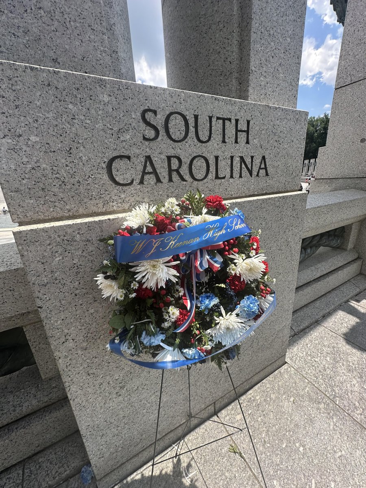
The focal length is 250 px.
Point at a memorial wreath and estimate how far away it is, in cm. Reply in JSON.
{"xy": [184, 283], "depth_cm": 87.9}
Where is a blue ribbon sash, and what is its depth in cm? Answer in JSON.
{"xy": [178, 240], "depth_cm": 79.0}
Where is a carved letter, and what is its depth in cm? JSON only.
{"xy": [149, 124], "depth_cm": 90.8}
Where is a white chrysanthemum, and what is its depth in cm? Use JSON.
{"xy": [154, 272], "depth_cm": 75.4}
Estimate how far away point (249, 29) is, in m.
1.13
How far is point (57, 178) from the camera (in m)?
0.80
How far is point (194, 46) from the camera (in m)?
1.29
